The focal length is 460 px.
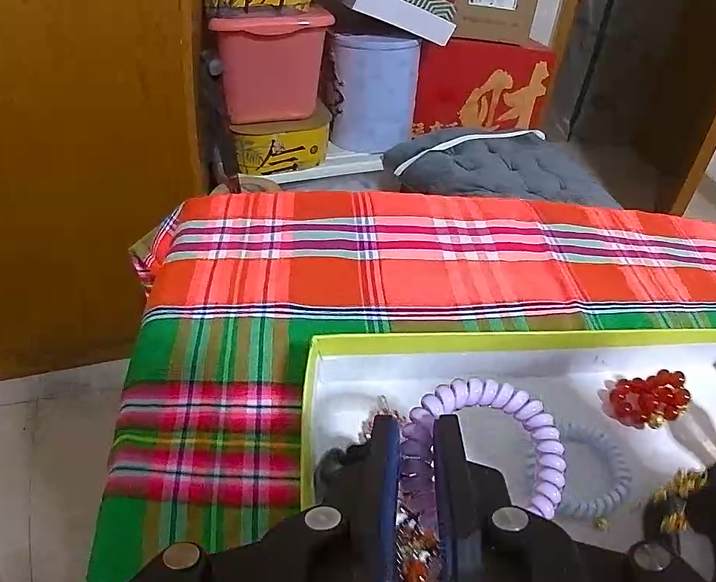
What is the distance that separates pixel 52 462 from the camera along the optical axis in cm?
64.8

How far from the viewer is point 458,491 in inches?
3.30

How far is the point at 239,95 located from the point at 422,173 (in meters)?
0.374

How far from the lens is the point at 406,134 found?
3.239ft

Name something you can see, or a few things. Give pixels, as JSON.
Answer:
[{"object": "purple spiral hair tie", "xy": [523, 413]}]

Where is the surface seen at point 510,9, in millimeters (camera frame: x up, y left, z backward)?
(669, -335, -897)

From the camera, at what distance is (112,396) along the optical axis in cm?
76.0

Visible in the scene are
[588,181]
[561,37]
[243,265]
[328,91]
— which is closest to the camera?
[243,265]

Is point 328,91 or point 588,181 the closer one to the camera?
point 588,181

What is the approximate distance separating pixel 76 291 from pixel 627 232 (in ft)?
2.519

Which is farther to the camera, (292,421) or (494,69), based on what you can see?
(494,69)

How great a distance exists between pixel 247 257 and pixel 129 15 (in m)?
0.381

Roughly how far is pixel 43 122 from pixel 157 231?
30.3 centimetres

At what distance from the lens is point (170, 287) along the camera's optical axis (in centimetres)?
27.0

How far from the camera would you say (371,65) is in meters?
0.832

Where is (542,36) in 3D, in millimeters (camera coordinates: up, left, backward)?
(735, -499, -1095)

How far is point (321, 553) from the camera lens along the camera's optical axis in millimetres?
72

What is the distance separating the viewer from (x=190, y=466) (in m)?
0.189
